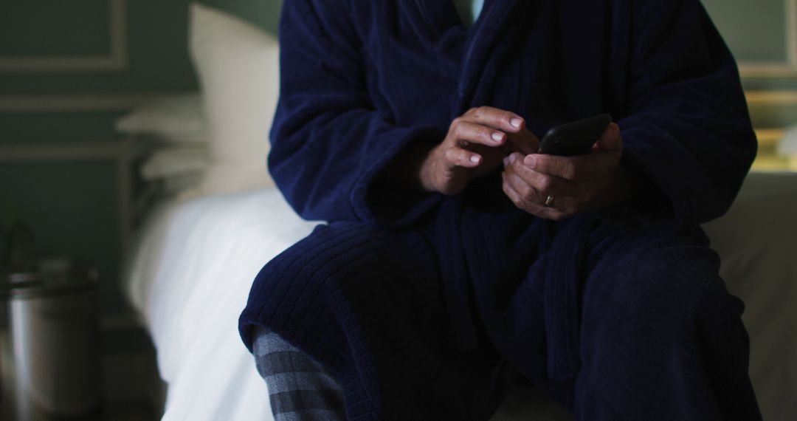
the white pillow @ (168, 120) or the smartphone in front ... The smartphone.
point (666, 118) or point (116, 10) in front ... Point (666, 118).
point (535, 234) / the white pillow @ (168, 120) distance ... 1.37 metres.
sensor-to-point (433, 323) distance ... 1.64 metres.
distance camera to point (535, 234) ... 1.72 metres.
